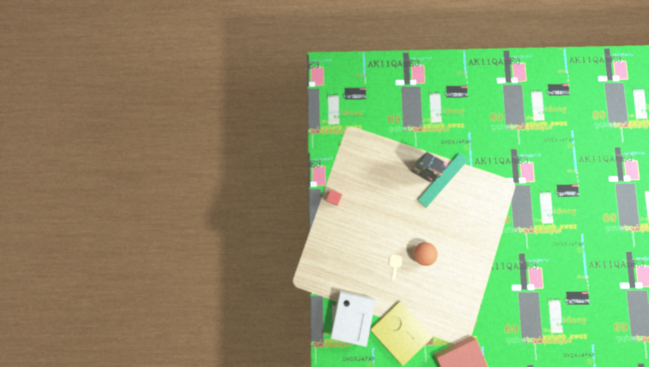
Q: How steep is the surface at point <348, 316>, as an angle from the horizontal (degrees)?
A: 0
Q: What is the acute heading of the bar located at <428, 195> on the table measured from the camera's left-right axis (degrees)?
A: 48
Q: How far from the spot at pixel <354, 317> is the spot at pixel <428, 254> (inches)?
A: 8.8
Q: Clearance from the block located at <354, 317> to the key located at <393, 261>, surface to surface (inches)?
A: 2.5
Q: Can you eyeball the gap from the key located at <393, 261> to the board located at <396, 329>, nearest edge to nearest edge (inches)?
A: 2.0
